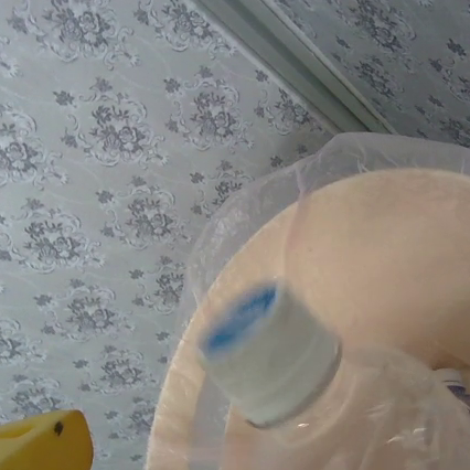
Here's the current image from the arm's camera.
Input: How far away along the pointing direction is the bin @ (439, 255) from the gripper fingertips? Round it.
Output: Something like 0.19 m.
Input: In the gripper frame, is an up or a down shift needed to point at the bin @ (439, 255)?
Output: Move the gripper down.
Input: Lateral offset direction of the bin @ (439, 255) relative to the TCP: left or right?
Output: Right, as far as I can tell.
